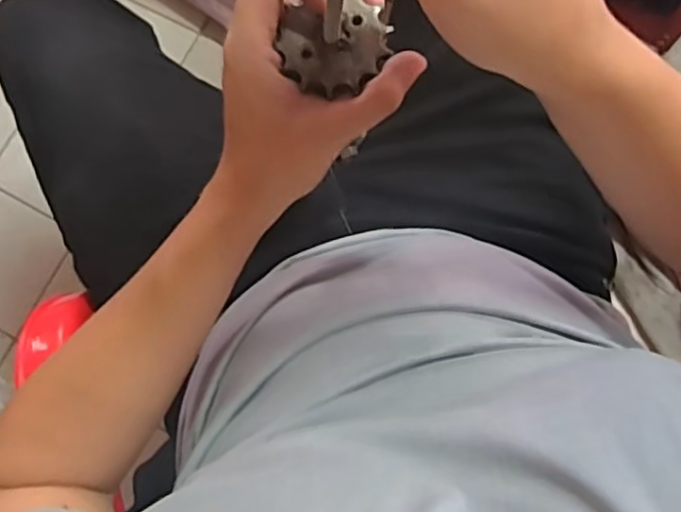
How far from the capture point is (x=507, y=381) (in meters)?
0.292

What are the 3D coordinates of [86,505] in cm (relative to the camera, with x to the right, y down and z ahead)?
(-13.7, 13.4, 34.7)

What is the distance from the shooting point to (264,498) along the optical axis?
0.842ft

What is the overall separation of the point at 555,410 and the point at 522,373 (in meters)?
0.037

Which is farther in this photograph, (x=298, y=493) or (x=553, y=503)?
(x=298, y=493)

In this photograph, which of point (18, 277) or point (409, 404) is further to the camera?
point (18, 277)

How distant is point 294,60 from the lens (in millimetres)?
303

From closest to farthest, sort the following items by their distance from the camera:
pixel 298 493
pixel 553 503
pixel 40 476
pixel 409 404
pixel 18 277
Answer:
pixel 553 503 → pixel 298 493 → pixel 409 404 → pixel 40 476 → pixel 18 277

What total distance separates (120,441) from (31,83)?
0.343 m

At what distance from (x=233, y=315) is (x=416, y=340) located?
13.2 cm

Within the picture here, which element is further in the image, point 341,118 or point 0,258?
point 0,258

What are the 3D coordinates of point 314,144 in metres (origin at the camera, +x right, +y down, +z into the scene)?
(-0.013, -0.055, 0.312)

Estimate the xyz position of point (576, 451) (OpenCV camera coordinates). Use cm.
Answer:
(8.7, 7.2, 23.7)

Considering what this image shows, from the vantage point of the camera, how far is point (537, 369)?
29.4 centimetres

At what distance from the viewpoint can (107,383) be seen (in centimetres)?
35.2

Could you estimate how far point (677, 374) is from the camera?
27.6 cm

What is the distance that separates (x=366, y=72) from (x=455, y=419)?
0.535 ft

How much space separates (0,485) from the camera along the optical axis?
13.69 inches

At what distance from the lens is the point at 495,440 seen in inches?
9.99

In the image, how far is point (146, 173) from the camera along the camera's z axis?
491mm

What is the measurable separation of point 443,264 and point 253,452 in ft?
0.531

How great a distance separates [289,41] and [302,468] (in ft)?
0.638

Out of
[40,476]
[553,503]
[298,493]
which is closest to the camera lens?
[553,503]
